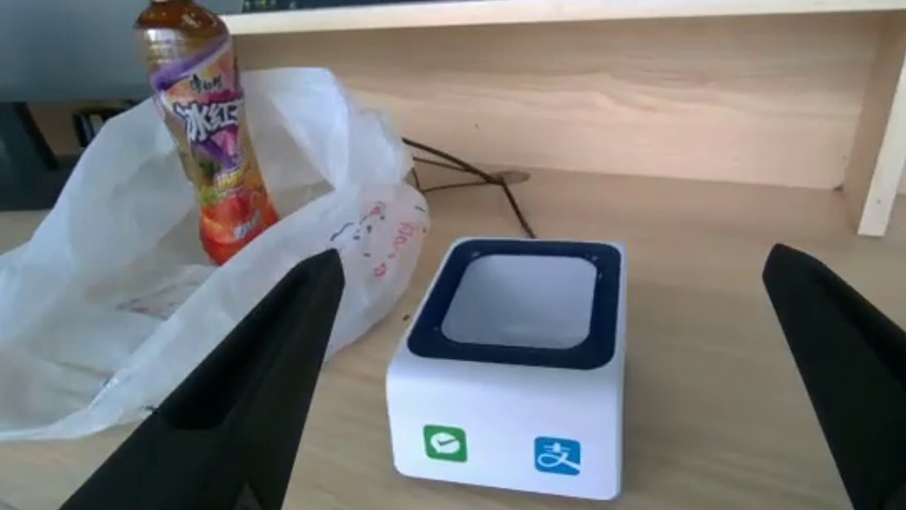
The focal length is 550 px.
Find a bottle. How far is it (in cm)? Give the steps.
Pixel: (194, 77)
Endpoints: (169, 129), (243, 108)
Size in the image = √((243 − 169)² + (129 − 108)²) = 77 px
True size ≈ 5.2 cm
Distance from the camera = focal length × true size / size in the image = 550 × 5.2 / 77 = 37.1 cm
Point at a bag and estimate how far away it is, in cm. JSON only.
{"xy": [112, 305], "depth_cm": 37.9}
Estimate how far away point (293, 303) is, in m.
0.102
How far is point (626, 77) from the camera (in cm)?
52.3
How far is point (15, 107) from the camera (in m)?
0.631
